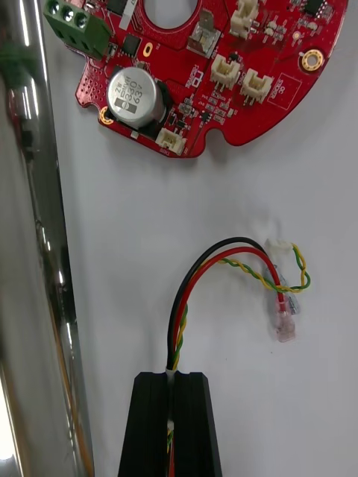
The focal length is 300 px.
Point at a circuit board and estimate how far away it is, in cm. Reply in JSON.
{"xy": [236, 71], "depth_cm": 8.8}
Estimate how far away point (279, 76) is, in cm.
9.2
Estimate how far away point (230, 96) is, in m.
0.10
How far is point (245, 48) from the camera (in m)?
0.09
